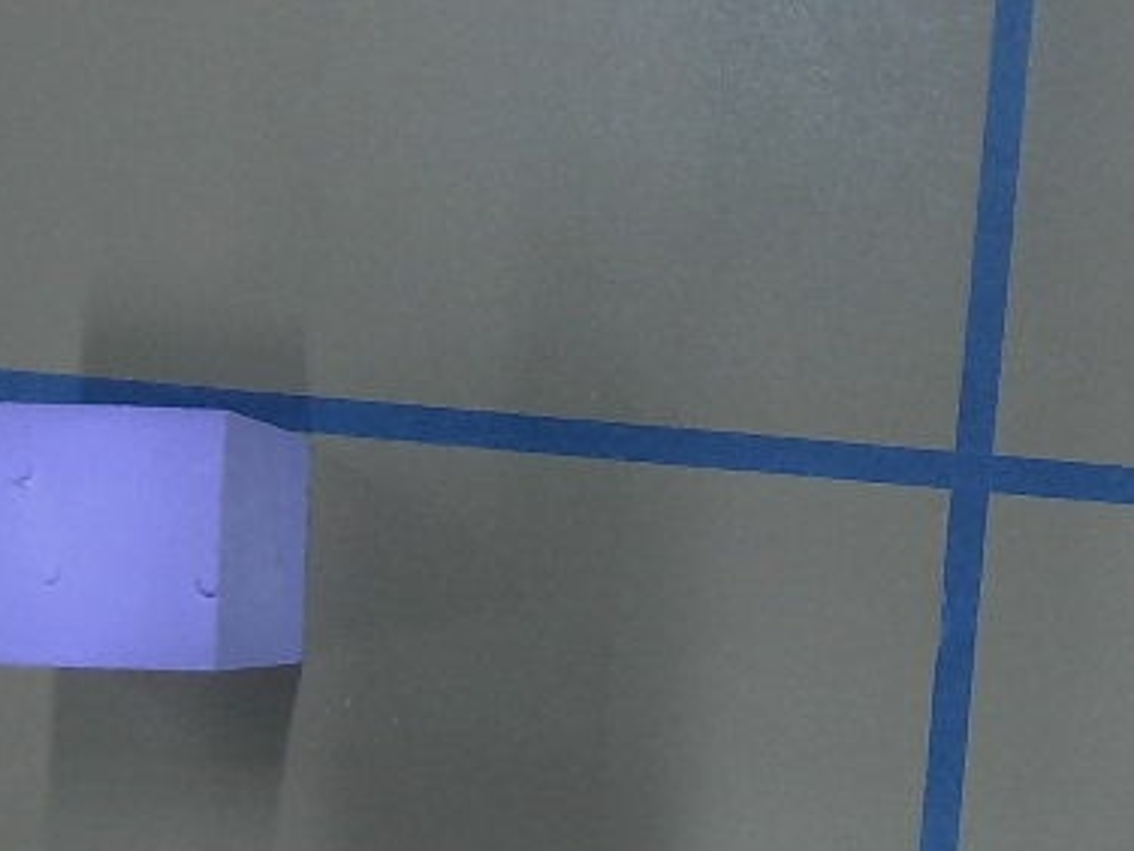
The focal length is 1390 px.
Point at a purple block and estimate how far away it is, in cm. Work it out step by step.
Pixel: (131, 535)
Opposite edges: (127, 669), (138, 410)
Apparent span = √((138 - 127)² + (669 - 410)²) = 259 px
True span ≈ 5.9 cm
Distance = focal length × true span / apparent span = 1390 × 5.9 / 259 = 31.7 cm
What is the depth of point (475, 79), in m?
0.382
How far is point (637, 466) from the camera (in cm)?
37.6
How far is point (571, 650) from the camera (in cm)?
37.5
